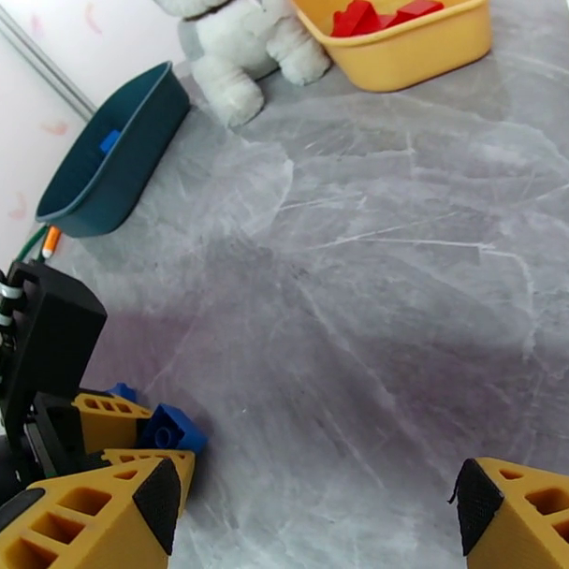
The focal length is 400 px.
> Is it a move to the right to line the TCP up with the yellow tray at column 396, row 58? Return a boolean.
True
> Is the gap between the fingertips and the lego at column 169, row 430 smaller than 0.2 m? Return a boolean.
True
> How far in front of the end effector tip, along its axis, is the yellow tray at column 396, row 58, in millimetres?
Approximately 252 mm.
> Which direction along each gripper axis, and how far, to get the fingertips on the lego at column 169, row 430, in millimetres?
Left by 86 mm, down by 85 mm and forward by 90 mm.
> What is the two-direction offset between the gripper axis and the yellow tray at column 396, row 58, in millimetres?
Right by 61 mm and up by 121 mm.
